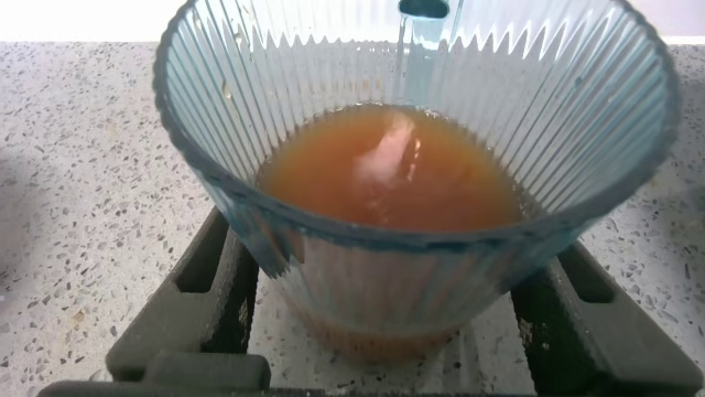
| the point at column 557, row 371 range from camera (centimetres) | 7.9 |
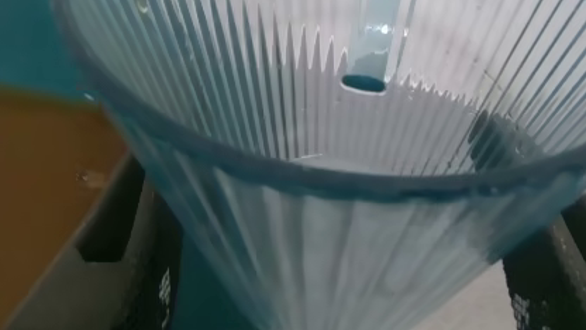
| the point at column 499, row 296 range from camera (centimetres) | 38.2 |
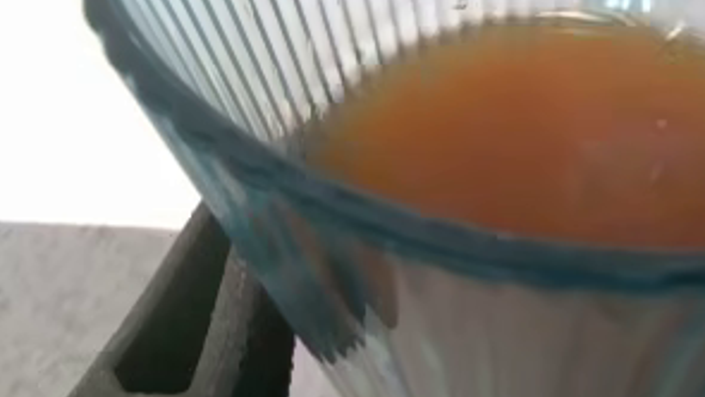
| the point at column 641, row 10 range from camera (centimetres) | 13.1 |
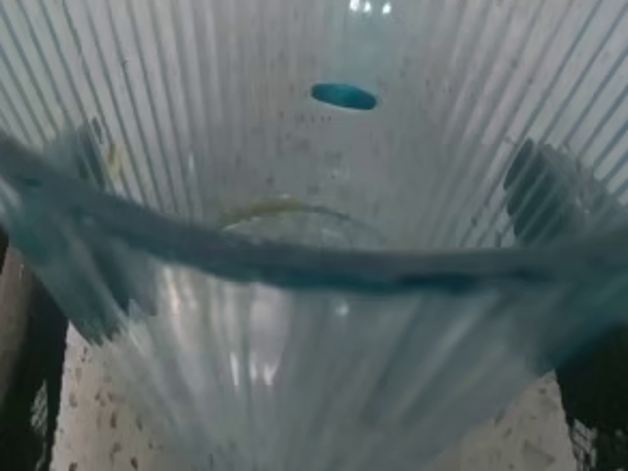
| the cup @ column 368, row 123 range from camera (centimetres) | 15.4 |
